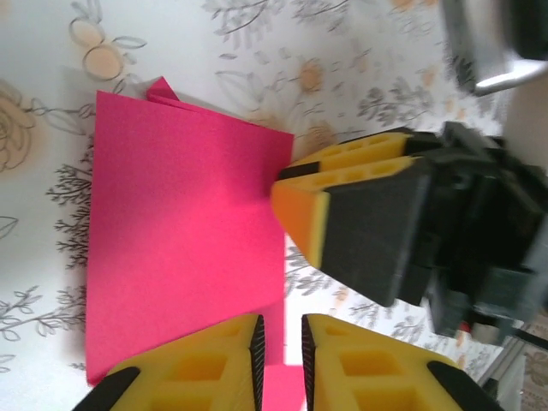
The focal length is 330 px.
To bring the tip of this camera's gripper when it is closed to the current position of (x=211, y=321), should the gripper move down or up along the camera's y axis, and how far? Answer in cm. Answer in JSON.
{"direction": "down", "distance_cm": 1.9}

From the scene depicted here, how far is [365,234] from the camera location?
12.7cm

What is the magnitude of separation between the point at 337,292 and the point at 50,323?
0.16 meters

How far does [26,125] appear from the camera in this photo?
0.336 ft

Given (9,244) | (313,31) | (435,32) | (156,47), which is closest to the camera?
(9,244)

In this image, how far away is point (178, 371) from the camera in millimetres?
67

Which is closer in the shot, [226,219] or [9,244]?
[9,244]

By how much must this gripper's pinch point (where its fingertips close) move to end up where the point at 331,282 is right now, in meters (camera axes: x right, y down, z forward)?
(0.033, 0.015, 0.119)

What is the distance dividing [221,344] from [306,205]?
0.239ft

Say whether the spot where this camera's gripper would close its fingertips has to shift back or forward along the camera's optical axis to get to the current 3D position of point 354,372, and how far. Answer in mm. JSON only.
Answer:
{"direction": "back", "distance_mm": 23}

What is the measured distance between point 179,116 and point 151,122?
1.2 centimetres

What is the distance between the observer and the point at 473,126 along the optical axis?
1.117 ft

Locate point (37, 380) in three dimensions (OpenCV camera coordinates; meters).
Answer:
(-0.081, 0.059, 0.112)

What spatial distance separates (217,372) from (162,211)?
0.07m

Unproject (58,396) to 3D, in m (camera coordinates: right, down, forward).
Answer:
(-0.077, 0.067, 0.117)

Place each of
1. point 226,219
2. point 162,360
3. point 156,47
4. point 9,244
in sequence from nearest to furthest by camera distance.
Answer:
point 162,360, point 9,244, point 156,47, point 226,219

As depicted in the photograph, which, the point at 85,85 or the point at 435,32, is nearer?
the point at 85,85

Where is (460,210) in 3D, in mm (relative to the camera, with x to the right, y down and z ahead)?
(68, 2, 122)

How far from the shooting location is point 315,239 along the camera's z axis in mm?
135

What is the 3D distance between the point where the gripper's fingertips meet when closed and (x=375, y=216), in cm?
5.5

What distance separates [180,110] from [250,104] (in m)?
0.04

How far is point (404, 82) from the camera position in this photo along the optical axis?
0.799ft

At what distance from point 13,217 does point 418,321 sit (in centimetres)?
31.1

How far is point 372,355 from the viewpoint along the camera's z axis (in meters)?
0.07

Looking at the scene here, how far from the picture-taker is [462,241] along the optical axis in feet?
0.41

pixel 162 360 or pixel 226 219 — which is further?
pixel 226 219

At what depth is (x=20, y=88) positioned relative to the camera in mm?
101
